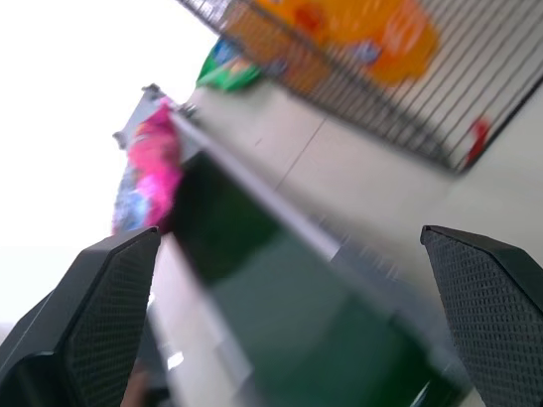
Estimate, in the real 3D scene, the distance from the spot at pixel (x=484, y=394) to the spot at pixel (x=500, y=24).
The segment joining the spot at pixel (x=484, y=394) and the spot at pixel (x=500, y=24) has a length of 29.7 centimetres.
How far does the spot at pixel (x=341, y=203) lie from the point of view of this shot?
The spot at pixel (x=341, y=203) appears at a camera distance of 32.1 centimetres.
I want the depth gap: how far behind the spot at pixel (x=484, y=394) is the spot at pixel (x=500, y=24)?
Measured from the camera, the spot at pixel (x=500, y=24) sits behind the spot at pixel (x=484, y=394) by 20.8 centimetres.
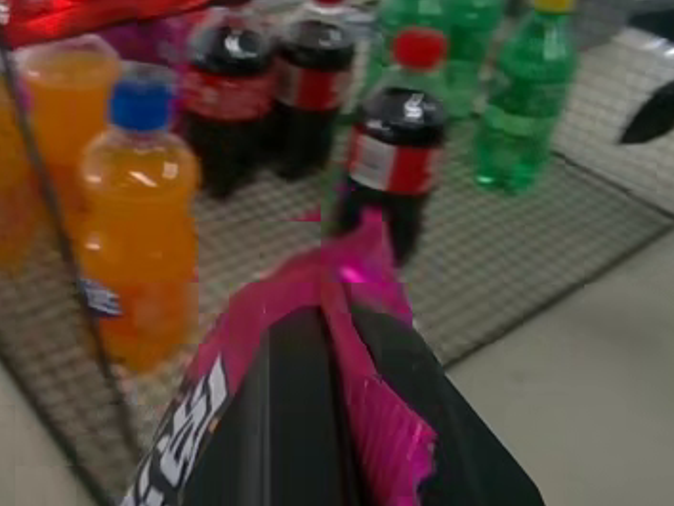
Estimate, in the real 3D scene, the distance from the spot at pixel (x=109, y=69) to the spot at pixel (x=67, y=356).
The segment joining the spot at pixel (x=109, y=69) and the spot at pixel (x=67, y=356) has a length of 16.5 centimetres.
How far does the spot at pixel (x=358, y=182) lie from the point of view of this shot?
The spot at pixel (x=358, y=182) appears at a camera distance of 47.3 centimetres.
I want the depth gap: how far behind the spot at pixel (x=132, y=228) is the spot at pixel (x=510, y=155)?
Measured from the camera, the spot at pixel (x=510, y=155) sits behind the spot at pixel (x=132, y=228) by 24.3 centimetres.
